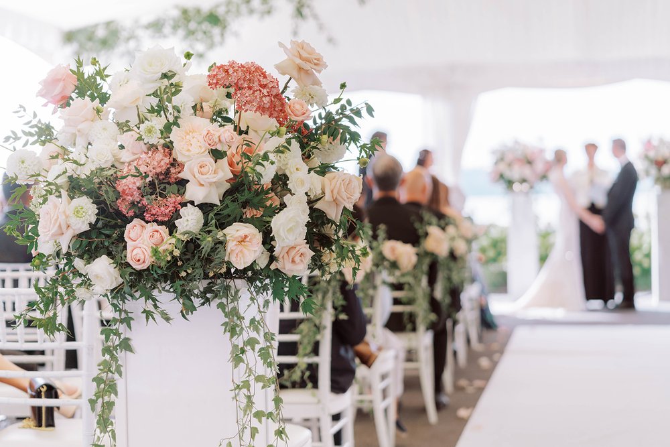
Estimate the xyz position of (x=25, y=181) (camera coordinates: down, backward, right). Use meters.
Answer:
(-0.08, -1.57, -0.62)

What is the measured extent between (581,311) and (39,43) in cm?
611

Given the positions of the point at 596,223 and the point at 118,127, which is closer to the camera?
the point at 118,127

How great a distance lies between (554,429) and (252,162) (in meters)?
2.89

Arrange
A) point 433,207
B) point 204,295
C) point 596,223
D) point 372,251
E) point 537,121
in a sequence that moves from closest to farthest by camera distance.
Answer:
point 204,295 < point 372,251 < point 433,207 < point 596,223 < point 537,121

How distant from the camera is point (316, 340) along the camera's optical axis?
104 inches

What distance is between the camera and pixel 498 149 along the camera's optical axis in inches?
367

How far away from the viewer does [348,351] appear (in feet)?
9.49

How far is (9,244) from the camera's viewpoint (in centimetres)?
353

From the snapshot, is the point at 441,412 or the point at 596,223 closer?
the point at 441,412

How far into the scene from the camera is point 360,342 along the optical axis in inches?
114

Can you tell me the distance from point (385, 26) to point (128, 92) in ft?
21.2

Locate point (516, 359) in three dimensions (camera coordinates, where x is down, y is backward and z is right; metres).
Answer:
(1.01, -5.81, 1.35)

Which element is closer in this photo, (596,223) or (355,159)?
(355,159)

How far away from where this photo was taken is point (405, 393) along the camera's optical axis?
15.7 ft

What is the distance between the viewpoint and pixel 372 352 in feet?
10.3

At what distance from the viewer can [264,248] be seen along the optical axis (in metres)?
1.51

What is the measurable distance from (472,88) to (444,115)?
43 centimetres

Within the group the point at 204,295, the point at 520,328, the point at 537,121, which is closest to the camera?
the point at 204,295

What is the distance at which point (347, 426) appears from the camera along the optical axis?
2.90 metres

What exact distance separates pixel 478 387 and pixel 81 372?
11.6ft

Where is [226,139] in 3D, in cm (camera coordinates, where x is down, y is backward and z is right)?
(-16, -146, -20)

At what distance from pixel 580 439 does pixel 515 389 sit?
3.73 ft
